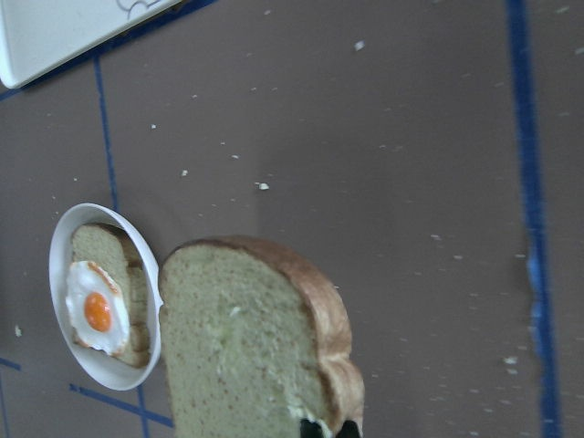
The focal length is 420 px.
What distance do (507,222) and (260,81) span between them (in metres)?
0.206

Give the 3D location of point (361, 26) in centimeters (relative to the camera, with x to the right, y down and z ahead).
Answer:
(4.6, -12.8, 28.1)

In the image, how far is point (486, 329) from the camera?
25.8 centimetres

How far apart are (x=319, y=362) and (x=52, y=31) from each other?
524 millimetres

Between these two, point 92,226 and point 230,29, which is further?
point 92,226

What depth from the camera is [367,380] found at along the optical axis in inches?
12.13

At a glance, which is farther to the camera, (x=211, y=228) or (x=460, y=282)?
(x=211, y=228)

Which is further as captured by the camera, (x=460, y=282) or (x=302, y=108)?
(x=302, y=108)

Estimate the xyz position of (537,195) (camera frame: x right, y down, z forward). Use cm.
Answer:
(13.6, -1.2, 23.5)

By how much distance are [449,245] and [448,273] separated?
0.058ft

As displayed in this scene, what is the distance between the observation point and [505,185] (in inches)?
9.57

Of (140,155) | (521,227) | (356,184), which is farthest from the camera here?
(140,155)

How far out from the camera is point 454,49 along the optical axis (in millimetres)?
250

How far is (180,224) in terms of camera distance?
405mm

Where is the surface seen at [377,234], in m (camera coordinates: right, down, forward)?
(0.058, 0.011, 0.291)

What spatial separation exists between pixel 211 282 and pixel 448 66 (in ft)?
0.630

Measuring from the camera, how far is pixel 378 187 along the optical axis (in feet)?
0.941

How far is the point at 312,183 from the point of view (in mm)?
316

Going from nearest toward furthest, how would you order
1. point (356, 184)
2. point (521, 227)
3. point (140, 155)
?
1. point (521, 227)
2. point (356, 184)
3. point (140, 155)

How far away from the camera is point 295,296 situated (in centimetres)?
14.4

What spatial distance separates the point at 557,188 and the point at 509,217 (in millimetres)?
29

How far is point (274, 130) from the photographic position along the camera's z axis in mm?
331

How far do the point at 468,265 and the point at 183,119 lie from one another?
10.67 inches
